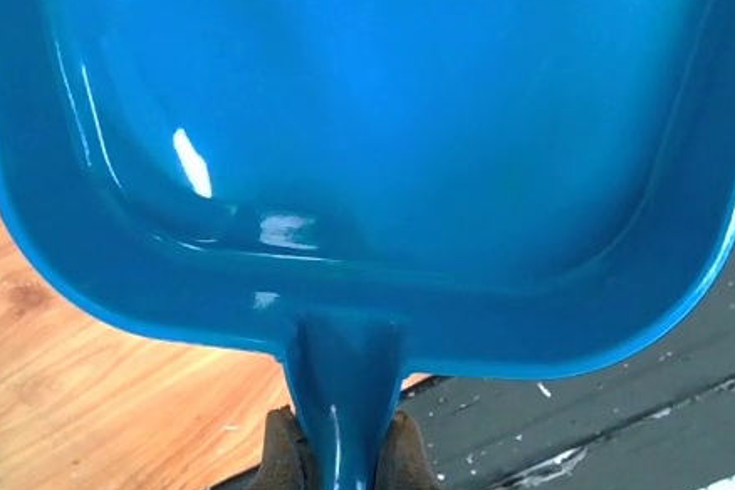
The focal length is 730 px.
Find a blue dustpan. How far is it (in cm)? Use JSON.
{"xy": [370, 153], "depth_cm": 12.3}
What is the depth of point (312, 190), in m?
0.13
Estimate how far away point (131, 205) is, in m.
0.13
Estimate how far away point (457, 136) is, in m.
0.12
